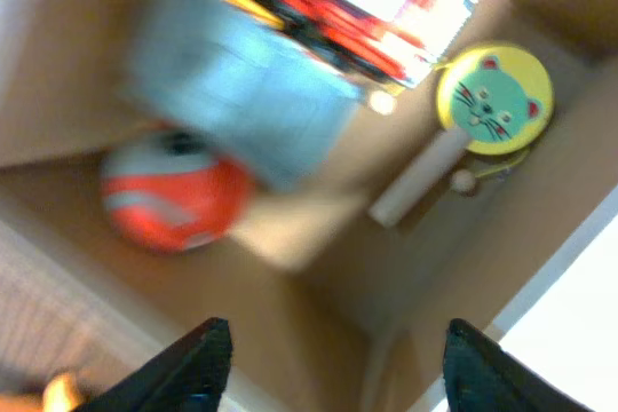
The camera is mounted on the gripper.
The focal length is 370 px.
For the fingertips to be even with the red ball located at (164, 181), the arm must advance 7.7 cm.
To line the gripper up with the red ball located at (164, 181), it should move 7.1 cm to the left and 1.2 cm up.
